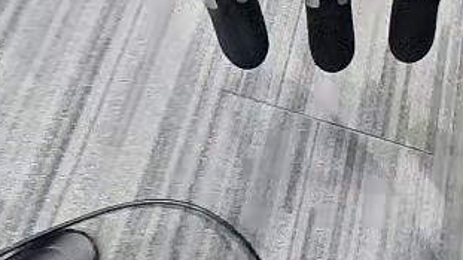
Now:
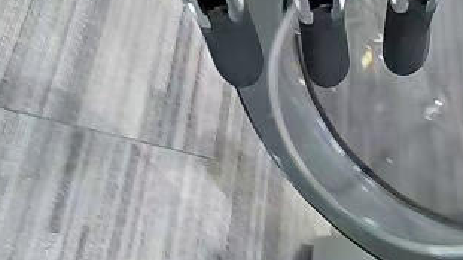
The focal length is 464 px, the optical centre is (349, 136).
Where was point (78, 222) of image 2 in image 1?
[307, 204]
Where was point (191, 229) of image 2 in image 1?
[405, 222]
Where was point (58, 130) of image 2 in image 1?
[291, 118]
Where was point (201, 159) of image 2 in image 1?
[414, 151]
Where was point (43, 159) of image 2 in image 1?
[280, 145]
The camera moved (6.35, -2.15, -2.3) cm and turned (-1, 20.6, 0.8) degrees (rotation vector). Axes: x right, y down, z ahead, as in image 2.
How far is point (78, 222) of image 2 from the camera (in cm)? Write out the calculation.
Match in image 1: (307, 204)
Lens distortion: small
Corrected for the turn = (307, 204) rotated by (1, -20.6, -0.8) degrees = (126, 204)
Disparity in x = 126 - 78 = 48 px
Pixels from centre = 126 - 349 = -223 px
Depth = (focal length * move right - pixels from centre * move ahead) / disparity = (464 * 6.35 - (-223) * (-2.3)) / 48 = (2946.4 - 512.9) / 48 = 2433.5 / 48 = 50.7 cm
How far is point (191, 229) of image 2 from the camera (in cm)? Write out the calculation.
Match in image 1: (405, 222)
Lens distortion: small
Corrected for the turn = (405, 222) rotated by (1, -20.6, -0.8) degrees = (237, 216)
Disparity in x = 237 - 191 = 46 px
Pixels from centre = 237 - 349 = -112 px
Depth = (focal length * move right - pixels from centre * move ahead) / disparity = (464 * 6.35 - (-112) * (-2.3)) / 46 = (2946.4 - 257.6) / 46 = 2688.8 / 46 = 58.5 cm
